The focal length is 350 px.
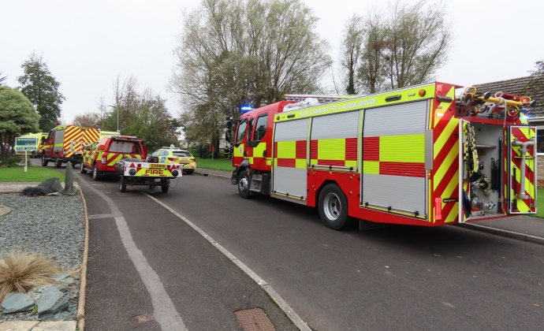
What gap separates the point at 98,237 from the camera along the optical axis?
20.5ft

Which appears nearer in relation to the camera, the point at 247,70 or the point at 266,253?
the point at 266,253

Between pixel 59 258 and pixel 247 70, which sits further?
pixel 247 70

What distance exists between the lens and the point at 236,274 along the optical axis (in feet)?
14.6

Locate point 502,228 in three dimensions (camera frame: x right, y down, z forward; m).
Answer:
(4.60, 1.27, 6.99)

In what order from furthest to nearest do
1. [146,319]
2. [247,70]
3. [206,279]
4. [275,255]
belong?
[247,70] → [275,255] → [206,279] → [146,319]

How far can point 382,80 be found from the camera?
93.3ft

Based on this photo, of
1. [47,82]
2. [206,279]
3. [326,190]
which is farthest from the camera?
[47,82]

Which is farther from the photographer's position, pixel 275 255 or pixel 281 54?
pixel 281 54

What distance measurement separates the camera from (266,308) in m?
3.56

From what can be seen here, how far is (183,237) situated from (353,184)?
3.26 meters

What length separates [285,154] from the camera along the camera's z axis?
28.8ft

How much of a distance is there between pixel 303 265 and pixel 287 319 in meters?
1.57

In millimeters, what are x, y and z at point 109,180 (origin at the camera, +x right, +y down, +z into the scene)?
(-7317, 691, 15734)

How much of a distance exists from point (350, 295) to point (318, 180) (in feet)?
12.3

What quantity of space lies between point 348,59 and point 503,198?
26.6 meters

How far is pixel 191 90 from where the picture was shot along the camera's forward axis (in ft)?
92.0

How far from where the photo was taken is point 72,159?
67.7 ft

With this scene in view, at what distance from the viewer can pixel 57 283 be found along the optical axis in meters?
3.81

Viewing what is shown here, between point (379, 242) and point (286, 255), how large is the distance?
6.29ft

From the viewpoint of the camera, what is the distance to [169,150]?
20734mm

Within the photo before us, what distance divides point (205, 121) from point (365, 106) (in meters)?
24.1

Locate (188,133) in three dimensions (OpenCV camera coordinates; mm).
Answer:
(-8387, -3189, 34969)
